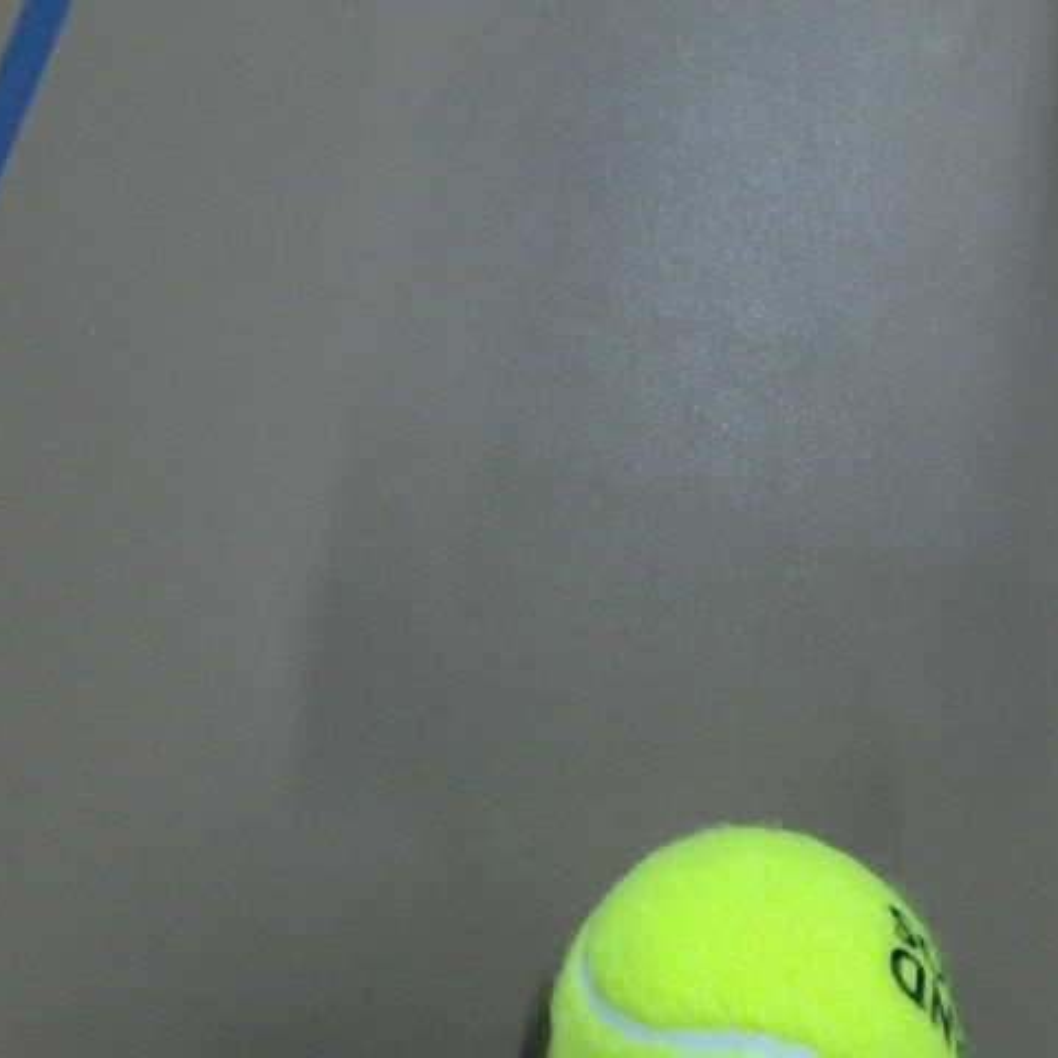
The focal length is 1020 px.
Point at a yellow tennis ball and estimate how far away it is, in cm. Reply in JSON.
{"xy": [750, 942], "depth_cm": 15.3}
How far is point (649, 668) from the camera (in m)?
0.22
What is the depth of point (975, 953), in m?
0.21
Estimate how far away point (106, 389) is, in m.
0.22
